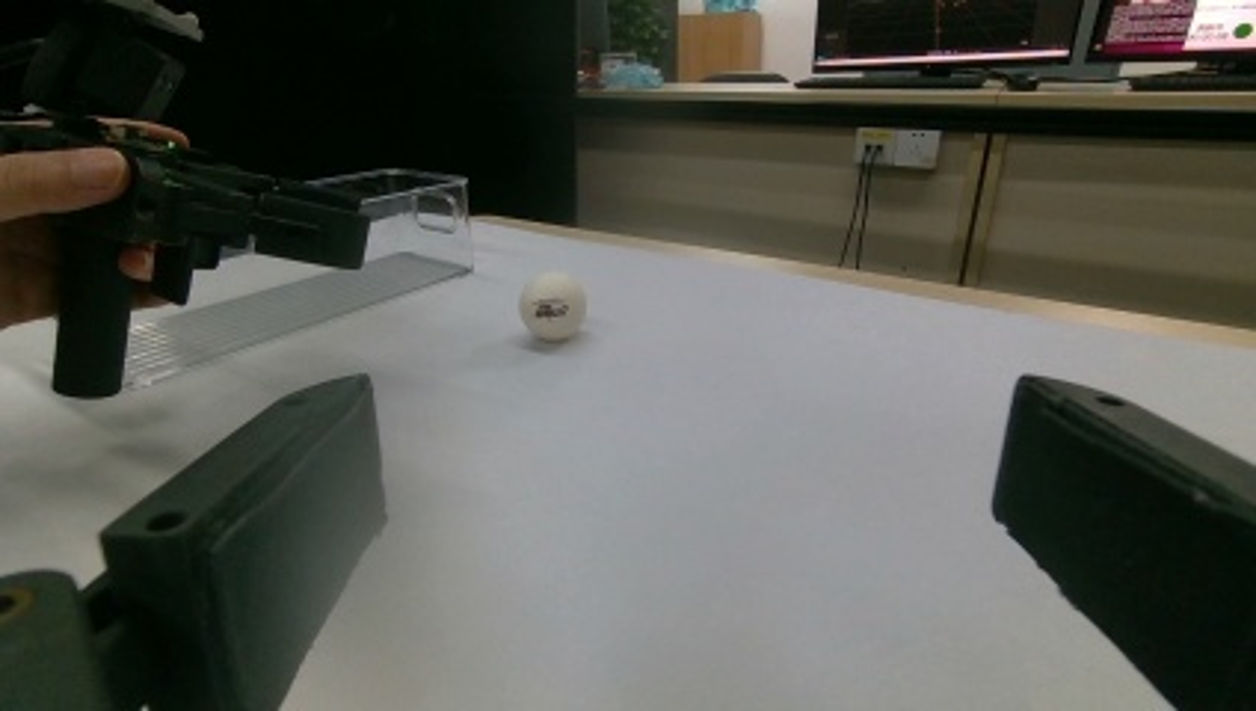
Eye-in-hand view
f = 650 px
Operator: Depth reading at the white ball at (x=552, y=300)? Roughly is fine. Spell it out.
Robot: Fourteen inches
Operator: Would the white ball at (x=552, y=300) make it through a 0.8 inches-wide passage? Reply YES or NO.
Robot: NO
